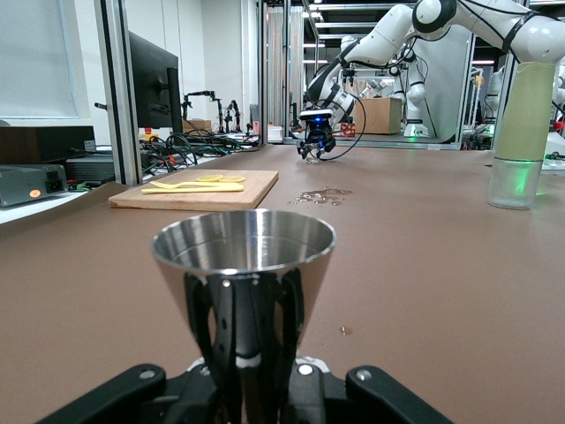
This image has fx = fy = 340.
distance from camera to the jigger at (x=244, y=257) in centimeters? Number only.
10.6

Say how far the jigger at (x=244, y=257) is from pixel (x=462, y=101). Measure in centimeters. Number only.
253.9

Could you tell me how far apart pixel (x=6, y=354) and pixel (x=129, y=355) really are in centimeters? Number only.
7.9

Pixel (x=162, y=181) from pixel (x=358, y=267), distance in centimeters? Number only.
49.0

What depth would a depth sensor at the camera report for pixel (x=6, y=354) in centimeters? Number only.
21.8

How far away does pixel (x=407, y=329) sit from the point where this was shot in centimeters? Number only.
24.8

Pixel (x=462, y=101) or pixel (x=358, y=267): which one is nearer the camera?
pixel (x=358, y=267)

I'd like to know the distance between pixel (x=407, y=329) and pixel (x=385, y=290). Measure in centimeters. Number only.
6.0

